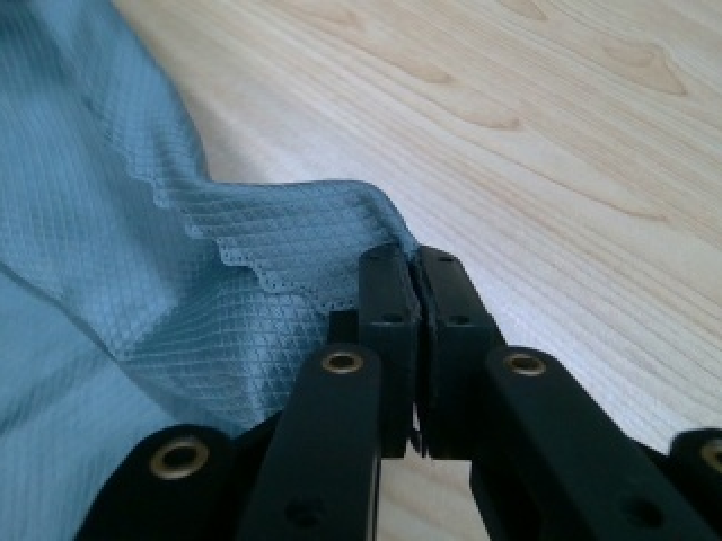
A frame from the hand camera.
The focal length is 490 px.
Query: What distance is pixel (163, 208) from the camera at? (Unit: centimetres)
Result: 16.0 centimetres
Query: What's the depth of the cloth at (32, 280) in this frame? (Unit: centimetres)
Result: 15.2 centimetres
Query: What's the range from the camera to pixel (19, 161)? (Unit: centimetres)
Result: 16.5 centimetres
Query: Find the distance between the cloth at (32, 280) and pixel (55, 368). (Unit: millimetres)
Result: 31 millimetres
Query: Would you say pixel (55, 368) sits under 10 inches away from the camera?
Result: yes
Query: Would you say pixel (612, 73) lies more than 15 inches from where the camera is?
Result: no
